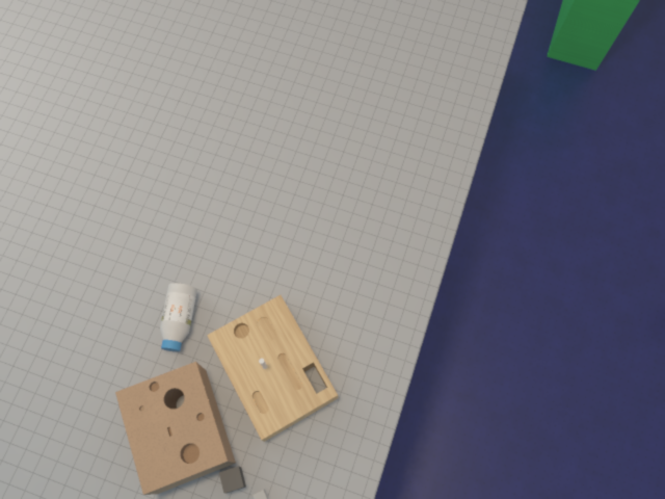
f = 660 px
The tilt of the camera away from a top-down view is 20 deg.
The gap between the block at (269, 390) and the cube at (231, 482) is 2 inches.
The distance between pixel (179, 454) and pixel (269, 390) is 6 inches.
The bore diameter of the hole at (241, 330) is 1 inch.
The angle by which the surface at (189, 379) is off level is 0 deg.
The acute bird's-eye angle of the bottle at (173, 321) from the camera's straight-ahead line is 8 deg.
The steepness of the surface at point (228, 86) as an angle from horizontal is 0 deg.
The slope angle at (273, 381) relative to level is 0 deg.
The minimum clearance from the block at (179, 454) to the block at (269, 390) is 1 inch.
